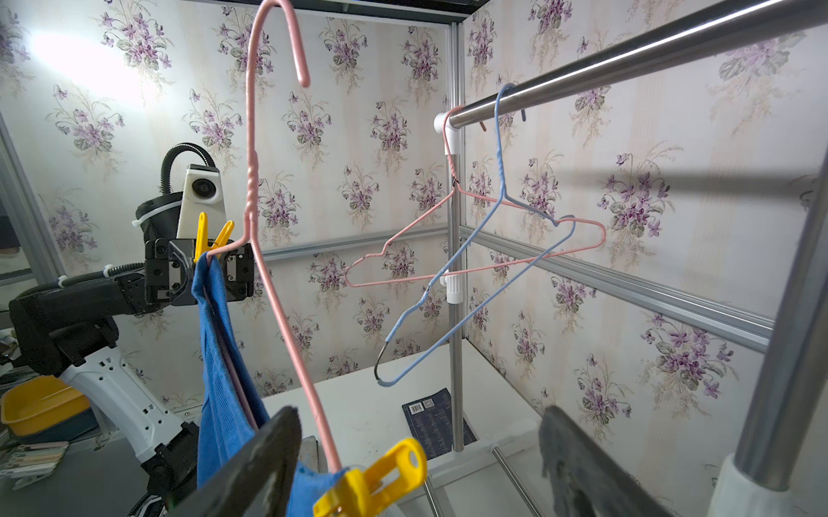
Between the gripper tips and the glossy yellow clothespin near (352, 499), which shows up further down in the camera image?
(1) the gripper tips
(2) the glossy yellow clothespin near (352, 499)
(2)
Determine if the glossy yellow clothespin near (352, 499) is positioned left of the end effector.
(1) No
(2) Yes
(2)
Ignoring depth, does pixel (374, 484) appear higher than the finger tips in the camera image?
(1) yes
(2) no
(2)
